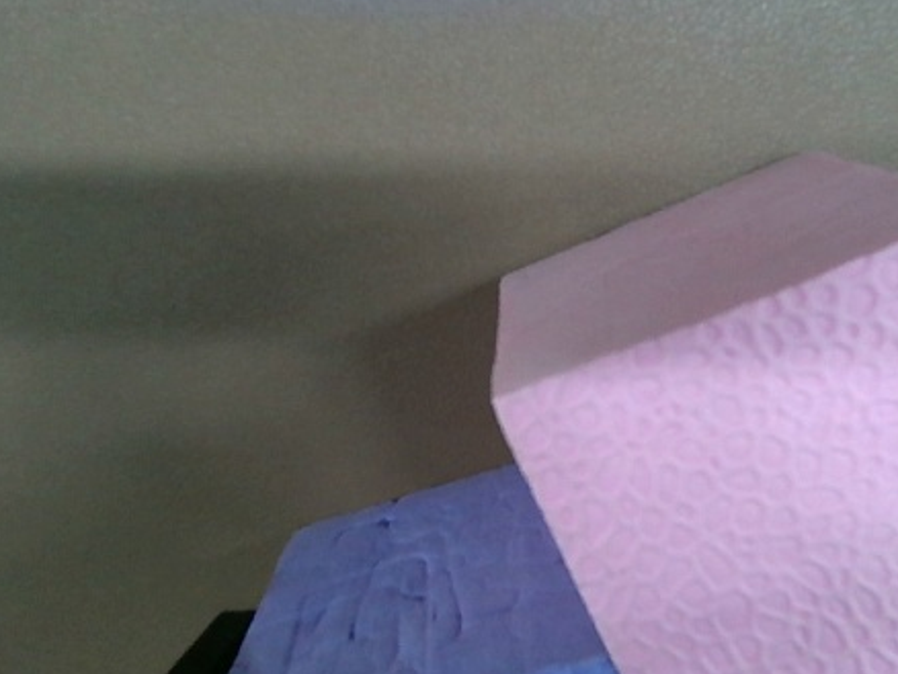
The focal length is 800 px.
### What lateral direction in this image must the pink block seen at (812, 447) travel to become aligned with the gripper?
Left.

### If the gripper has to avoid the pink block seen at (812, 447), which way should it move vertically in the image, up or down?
Down.

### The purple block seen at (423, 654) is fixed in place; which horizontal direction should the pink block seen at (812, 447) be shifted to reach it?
Left.

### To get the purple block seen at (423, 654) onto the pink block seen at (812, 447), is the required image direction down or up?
Up.

